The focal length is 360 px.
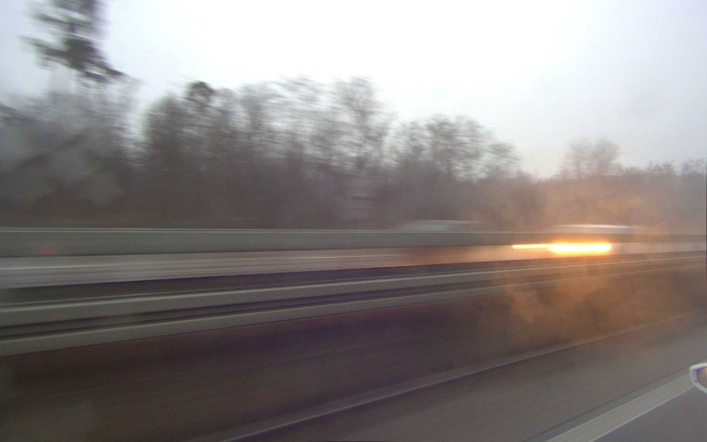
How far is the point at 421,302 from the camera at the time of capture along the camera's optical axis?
484 cm

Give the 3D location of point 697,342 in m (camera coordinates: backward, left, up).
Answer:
(-4.81, -4.53, -1.52)

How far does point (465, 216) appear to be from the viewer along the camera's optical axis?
42846 mm

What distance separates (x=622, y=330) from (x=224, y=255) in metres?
5.27

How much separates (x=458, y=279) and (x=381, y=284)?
3.78 ft

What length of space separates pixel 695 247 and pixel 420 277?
10711 mm

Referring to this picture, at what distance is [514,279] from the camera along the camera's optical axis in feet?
17.1

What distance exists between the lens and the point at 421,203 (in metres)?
38.7

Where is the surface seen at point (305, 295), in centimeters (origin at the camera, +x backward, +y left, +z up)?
(-357, 50, -68)

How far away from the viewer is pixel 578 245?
12953mm

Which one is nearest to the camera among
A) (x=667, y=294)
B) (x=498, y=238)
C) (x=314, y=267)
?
(x=314, y=267)

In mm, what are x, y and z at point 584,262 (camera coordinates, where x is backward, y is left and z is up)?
(-6188, -3902, -632)

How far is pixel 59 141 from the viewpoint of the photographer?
36.3 m

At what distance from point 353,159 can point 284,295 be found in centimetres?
2951

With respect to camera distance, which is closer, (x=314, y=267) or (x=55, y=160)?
(x=314, y=267)

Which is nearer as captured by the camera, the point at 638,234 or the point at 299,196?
the point at 638,234

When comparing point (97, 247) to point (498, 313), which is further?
point (498, 313)

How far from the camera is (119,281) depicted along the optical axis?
3412mm

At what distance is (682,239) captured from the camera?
930 cm

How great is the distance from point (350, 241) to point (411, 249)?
3.50 feet

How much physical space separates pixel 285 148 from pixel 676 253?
25.0 m

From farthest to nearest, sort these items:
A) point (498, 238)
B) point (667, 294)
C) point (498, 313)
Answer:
point (667, 294) → point (498, 238) → point (498, 313)

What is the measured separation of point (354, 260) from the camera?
176 inches
